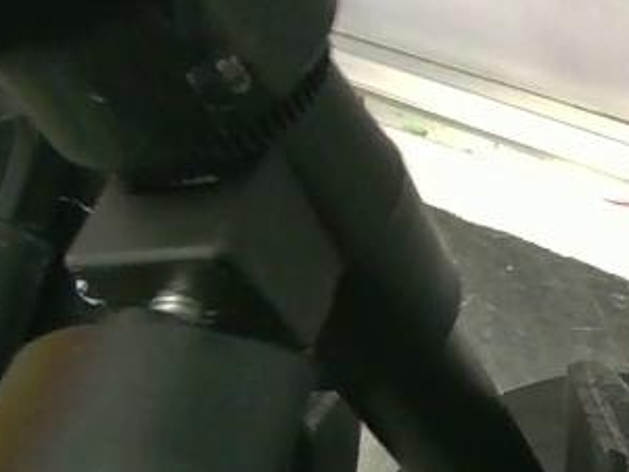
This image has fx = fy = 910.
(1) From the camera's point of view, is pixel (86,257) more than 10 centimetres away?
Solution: Nope
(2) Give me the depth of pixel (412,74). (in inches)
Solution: 10.8 inches
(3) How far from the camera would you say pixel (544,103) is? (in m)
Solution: 0.255 metres
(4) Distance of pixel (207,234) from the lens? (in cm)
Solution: 7.9 centimetres
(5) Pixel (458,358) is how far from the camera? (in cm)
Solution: 10.7 centimetres
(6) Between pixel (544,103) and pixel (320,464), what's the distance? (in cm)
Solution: 16.6 centimetres
